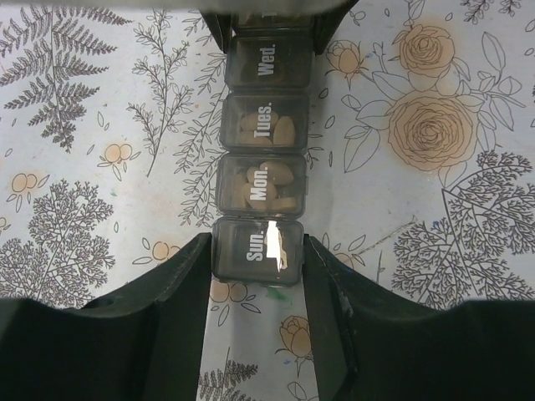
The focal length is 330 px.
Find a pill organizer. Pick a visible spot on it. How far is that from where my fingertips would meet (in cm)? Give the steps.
Where the fingertips would meet: at (257, 243), depth ≈ 14.9 cm
Pill organizer: at (253, 251), depth ≈ 14.0 cm
Ahead = object depth - fingertip depth = 14.0 - 14.9 = -0.9 cm
Right of the fingertips ≈ -0.2 cm
Down from the fingertips ≈ 0.2 cm
Straight-line distance = √(ahead² + right² + down²) = √((-0.9)² + (-0.2)² + 0.2²) = 0.9 cm
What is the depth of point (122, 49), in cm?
18.6
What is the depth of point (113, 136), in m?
0.181
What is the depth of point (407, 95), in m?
0.159
